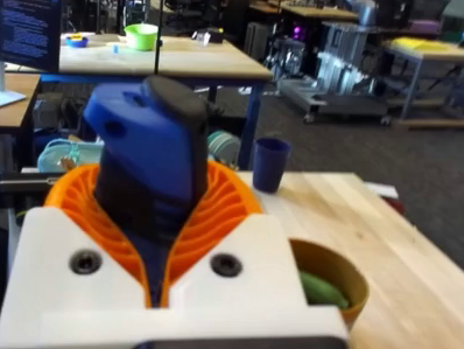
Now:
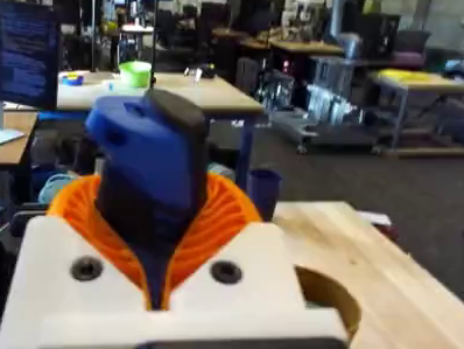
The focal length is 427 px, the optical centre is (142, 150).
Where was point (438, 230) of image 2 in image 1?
[443, 203]
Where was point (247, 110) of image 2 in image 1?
[255, 77]
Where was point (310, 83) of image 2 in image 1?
[321, 50]
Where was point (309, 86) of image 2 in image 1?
[320, 54]
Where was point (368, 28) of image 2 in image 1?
out of view
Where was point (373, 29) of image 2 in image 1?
out of view
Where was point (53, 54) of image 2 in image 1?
[55, 13]
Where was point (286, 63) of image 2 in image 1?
[297, 29]
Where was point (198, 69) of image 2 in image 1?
[206, 33]
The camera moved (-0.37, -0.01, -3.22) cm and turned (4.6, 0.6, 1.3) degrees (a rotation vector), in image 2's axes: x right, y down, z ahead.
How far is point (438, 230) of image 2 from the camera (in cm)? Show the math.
Match in image 1: (443, 203)
Lens distortion: small
With the camera's turn undone = (443, 203) rotated by (-4.6, -0.6, -1.3) degrees = (442, 231)
Shift in x = 442 - 438 = 4 px, too small to triangulate
Estimated depth ≈ 254.5 cm
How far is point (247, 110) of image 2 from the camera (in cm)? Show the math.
Match in image 1: (255, 77)
Lens distortion: small
With the camera's turn undone = (255, 77) rotated by (-4.6, -0.6, -1.3) degrees = (248, 110)
Shift in x = 248 - 247 = 1 px, too small to triangulate
Estimated depth ≈ 215.0 cm
